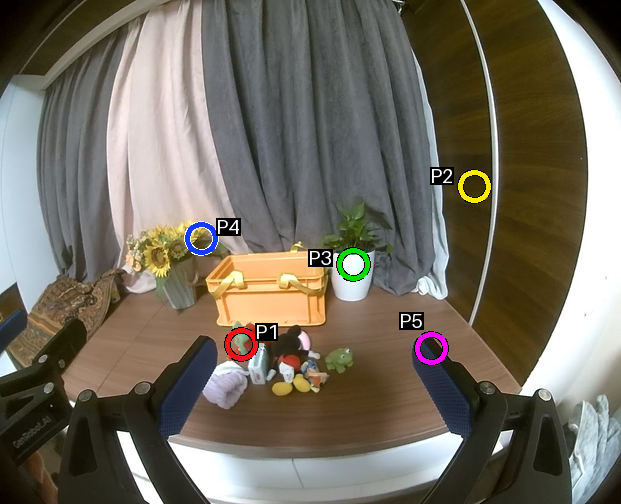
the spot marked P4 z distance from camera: 714 mm
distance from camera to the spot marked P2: 474 mm
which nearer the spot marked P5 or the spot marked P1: the spot marked P5
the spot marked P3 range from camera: 644 mm
